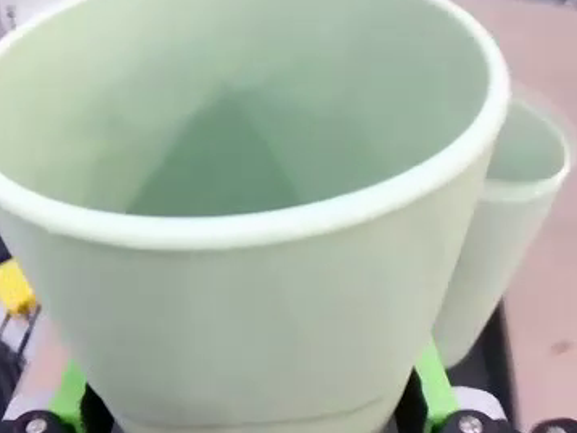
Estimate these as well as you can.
Is it the case that the point at column 286, row 131 is closer to the camera than the point at column 42, row 55? (yes/no) No
Looking at this photo, what's the depth of the mint-green cup at pixel column 242, row 247 in meters? A rough figure will do. 0.06 m or so.
distance from camera to the point at column 366, row 348 in meters? A rough figure will do. Around 0.08 m.
